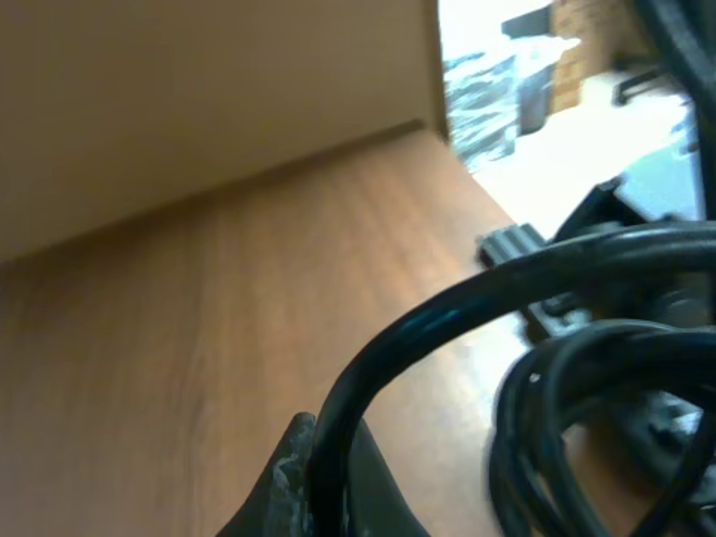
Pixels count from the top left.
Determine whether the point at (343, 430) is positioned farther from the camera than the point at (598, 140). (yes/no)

No

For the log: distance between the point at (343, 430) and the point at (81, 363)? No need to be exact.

0.6 m

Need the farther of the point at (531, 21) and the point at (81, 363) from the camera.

The point at (531, 21)

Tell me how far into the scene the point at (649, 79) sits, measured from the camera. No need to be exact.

2.4 m

